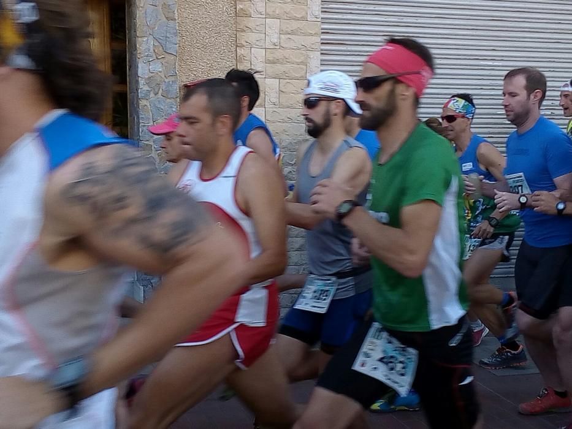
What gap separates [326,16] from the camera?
717 centimetres

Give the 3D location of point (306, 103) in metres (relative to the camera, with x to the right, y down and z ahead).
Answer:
(0.13, -0.69, 4.59)

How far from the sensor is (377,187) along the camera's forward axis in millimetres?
3062

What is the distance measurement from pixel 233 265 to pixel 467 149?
5.21 meters

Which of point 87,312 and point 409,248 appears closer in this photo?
point 87,312

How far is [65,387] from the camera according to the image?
129 centimetres

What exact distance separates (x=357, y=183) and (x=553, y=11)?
520 cm

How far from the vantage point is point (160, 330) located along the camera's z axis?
1319 millimetres

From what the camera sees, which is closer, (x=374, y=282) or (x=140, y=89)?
(x=374, y=282)

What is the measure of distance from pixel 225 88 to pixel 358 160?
0.91m

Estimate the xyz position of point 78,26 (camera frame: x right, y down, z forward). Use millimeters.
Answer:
(-397, -359, 1420)

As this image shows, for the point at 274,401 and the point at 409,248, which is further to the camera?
the point at 274,401

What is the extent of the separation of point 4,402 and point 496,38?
24.7ft

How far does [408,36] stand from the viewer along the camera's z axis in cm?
755

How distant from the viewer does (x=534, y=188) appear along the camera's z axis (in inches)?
192

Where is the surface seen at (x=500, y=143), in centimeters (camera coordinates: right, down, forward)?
(232, -77, 804)

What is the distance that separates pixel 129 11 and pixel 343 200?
4.42 m

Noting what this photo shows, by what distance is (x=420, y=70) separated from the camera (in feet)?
10.3

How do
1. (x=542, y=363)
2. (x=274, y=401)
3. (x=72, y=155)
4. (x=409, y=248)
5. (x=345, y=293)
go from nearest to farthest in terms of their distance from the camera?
(x=72, y=155) < (x=409, y=248) < (x=274, y=401) < (x=345, y=293) < (x=542, y=363)

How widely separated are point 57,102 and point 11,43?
146 millimetres

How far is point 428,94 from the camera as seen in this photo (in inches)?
305

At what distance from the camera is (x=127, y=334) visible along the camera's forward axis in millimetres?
1314

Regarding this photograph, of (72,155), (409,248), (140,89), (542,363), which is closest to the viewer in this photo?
(72,155)
